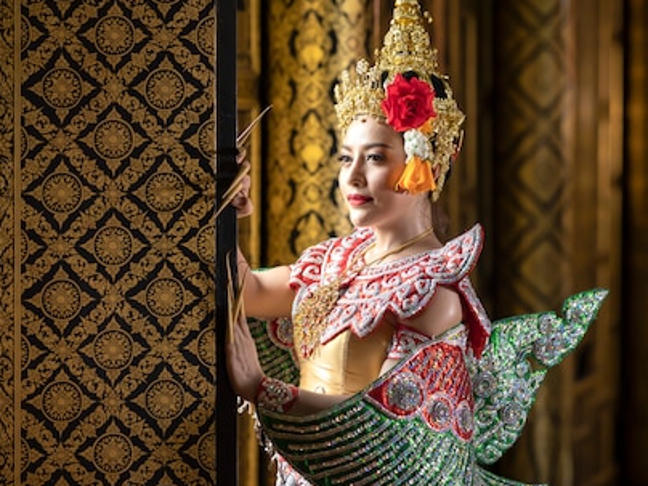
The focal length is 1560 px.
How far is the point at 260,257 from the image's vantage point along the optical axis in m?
4.53

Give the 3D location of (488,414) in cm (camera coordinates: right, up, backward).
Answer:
(36, -37, -341)

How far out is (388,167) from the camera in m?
3.14

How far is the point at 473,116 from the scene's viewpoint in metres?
5.55

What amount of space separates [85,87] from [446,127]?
2.42ft

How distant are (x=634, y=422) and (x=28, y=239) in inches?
187

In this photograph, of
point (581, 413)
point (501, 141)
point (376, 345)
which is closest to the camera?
point (376, 345)

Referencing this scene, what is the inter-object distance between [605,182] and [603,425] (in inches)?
43.7

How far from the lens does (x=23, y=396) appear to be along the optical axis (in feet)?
10.4

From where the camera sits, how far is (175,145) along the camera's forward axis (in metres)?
3.13

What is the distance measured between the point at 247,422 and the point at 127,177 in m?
1.43

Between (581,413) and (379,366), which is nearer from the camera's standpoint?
(379,366)

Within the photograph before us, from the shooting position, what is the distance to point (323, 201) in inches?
175

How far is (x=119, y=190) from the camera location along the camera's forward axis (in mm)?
3132

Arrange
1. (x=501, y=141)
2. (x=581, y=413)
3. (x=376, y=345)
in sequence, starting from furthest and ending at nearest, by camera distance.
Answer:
(x=581, y=413) → (x=501, y=141) → (x=376, y=345)

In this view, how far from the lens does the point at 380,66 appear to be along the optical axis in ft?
10.5

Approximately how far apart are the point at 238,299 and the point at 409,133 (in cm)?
48

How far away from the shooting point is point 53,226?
3.14 m

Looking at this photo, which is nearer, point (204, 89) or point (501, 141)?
point (204, 89)

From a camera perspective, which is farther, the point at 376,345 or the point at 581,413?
the point at 581,413

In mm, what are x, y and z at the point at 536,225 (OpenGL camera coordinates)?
(730, 61, -5384)

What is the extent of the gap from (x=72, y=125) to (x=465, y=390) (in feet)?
3.16

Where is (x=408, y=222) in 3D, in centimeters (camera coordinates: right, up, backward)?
(17, 4, -320)
